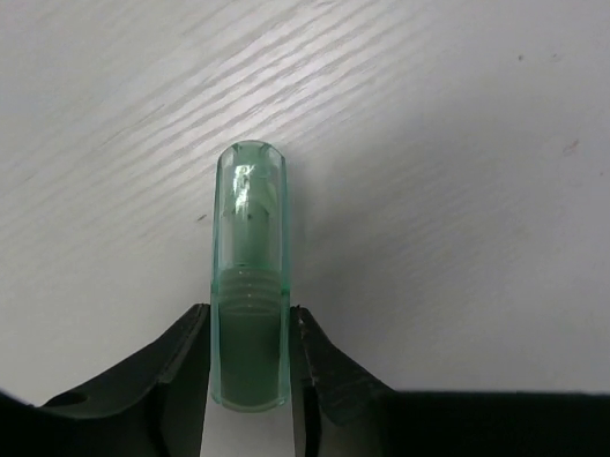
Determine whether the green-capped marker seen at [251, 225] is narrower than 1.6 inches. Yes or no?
yes
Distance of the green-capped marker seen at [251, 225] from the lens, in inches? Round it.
5
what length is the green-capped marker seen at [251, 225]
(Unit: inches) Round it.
3
